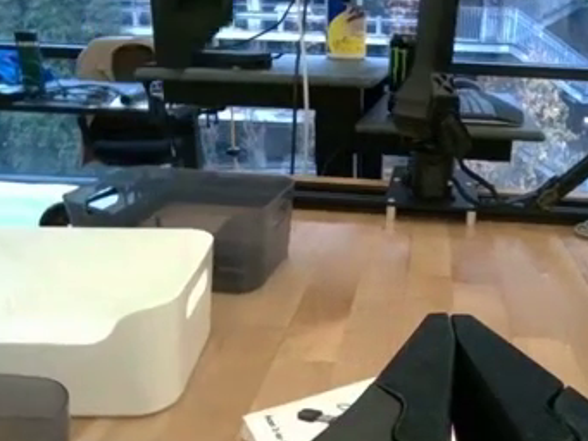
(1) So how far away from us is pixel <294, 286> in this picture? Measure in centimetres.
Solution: ~54.1 centimetres
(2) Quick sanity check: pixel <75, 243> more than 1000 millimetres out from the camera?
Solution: No
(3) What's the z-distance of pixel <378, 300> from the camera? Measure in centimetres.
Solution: ~50.7 centimetres
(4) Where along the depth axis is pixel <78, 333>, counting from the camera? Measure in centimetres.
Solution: ~46.6 centimetres
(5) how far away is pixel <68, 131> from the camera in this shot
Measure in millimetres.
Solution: ~3585 millimetres
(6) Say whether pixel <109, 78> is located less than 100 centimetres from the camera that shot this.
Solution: No
